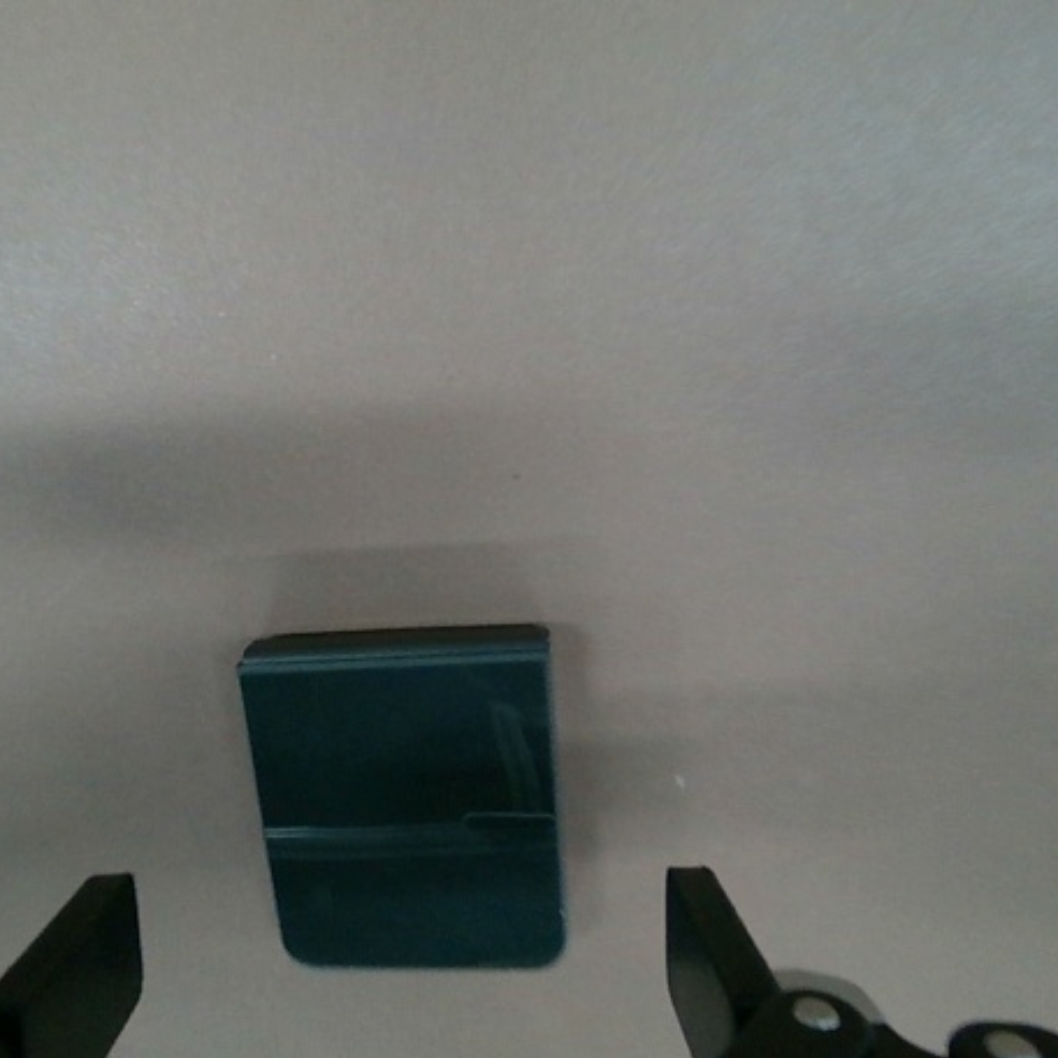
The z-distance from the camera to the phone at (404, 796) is 205 millimeters.
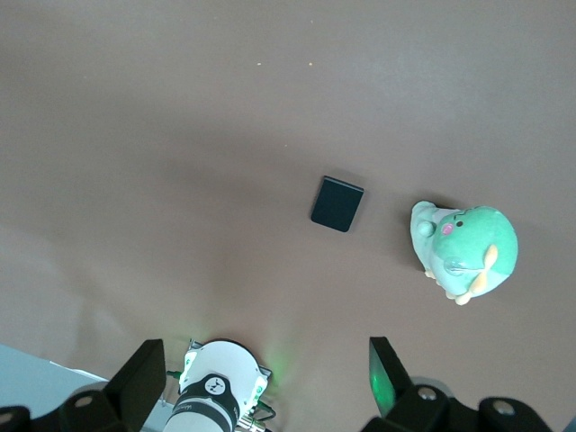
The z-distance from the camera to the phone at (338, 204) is 605 millimeters.
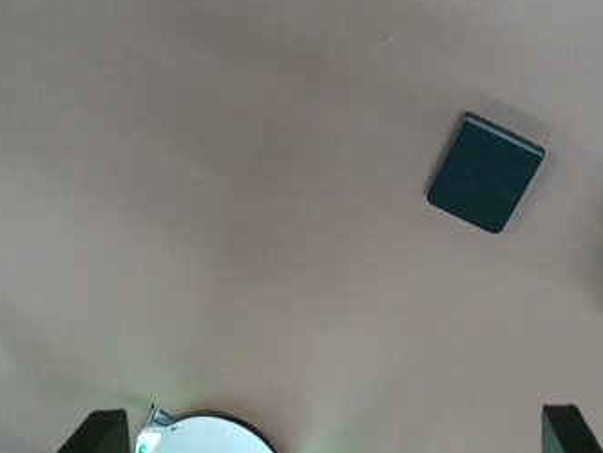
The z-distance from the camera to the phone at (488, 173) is 580 millimeters.
